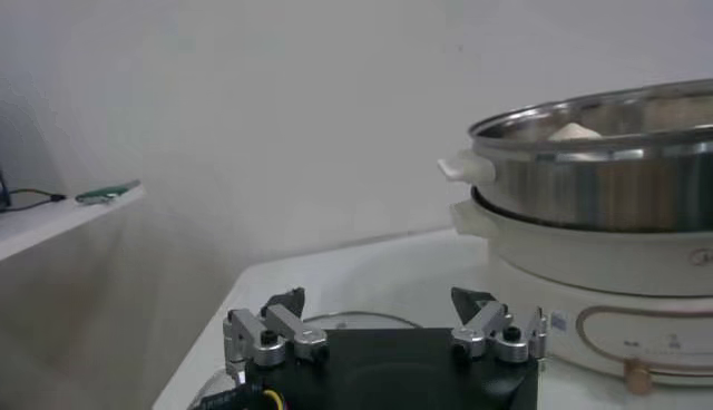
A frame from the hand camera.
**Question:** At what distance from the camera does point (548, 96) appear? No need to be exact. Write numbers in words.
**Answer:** Sixty-four centimetres

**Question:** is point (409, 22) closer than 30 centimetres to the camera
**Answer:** Nope

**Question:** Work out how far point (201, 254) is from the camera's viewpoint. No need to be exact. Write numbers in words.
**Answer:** Seventy-four centimetres

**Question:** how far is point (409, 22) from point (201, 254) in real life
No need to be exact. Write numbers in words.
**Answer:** Fifty-nine centimetres

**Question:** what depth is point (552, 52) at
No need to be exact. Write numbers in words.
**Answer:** Sixty-two centimetres

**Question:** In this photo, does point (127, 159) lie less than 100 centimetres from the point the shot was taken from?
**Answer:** Yep

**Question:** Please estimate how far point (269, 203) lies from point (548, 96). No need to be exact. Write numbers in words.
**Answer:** Fifty-five centimetres

